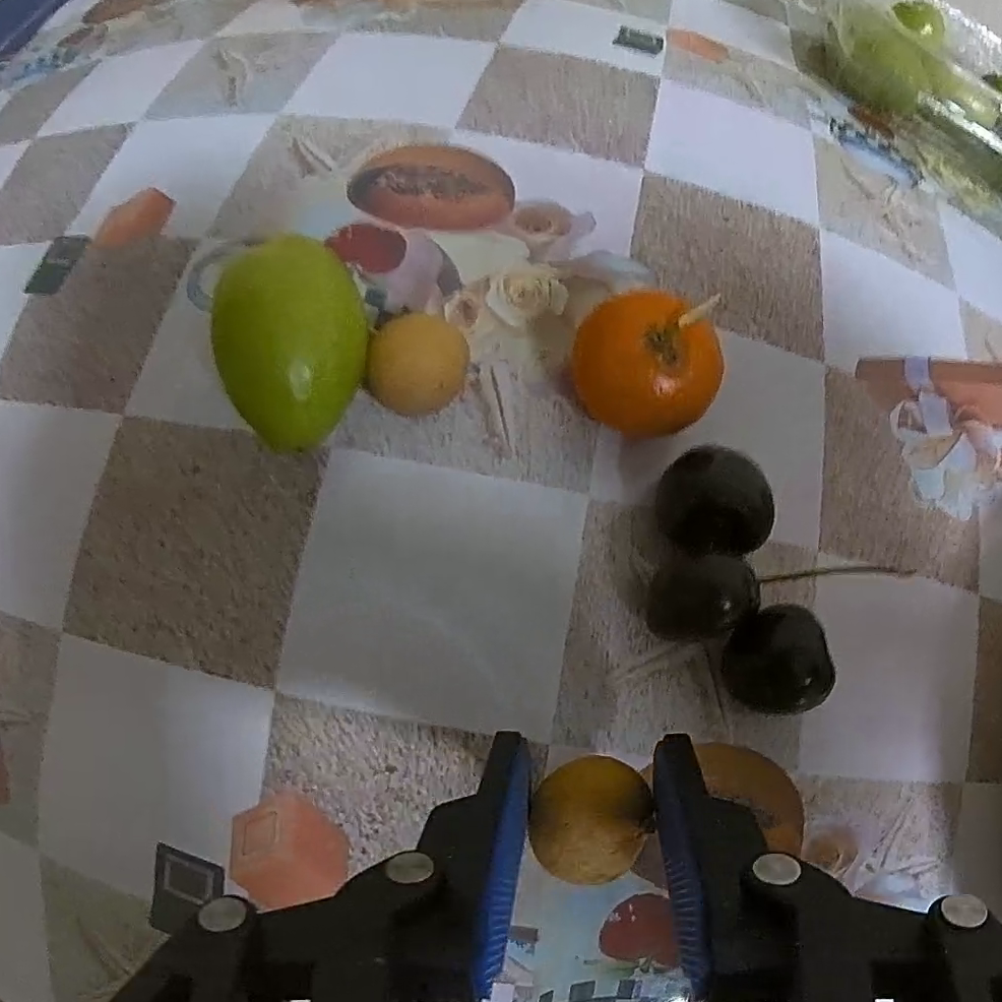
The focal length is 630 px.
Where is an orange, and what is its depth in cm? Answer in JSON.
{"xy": [649, 367], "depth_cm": 13.2}
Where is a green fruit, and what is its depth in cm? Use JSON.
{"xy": [288, 312], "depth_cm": 11.3}
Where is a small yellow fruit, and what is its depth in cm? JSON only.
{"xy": [418, 358], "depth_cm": 13.2}
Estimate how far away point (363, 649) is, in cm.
13.8
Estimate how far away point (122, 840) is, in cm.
11.5
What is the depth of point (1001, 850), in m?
0.16
